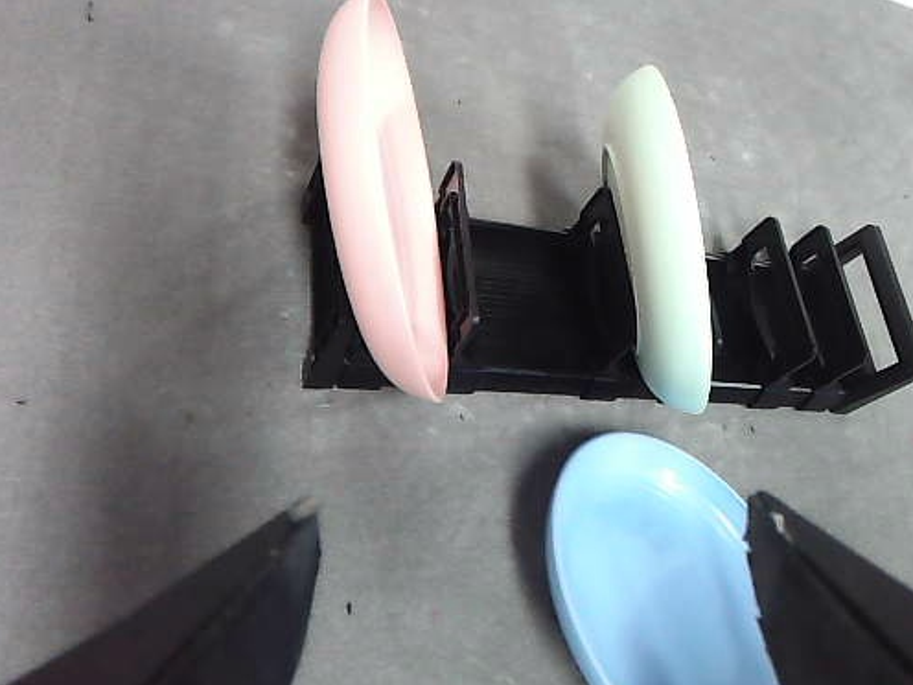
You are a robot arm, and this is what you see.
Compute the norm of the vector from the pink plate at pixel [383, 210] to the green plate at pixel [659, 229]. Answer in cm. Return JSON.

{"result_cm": 13.4}

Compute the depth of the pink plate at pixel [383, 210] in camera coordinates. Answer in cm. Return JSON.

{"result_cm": 32.3}

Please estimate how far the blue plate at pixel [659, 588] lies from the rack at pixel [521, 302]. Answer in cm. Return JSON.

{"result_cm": 19.1}

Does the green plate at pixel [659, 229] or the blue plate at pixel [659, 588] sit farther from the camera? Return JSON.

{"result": "blue plate"}

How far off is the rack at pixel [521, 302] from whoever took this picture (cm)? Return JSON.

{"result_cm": 53.0}

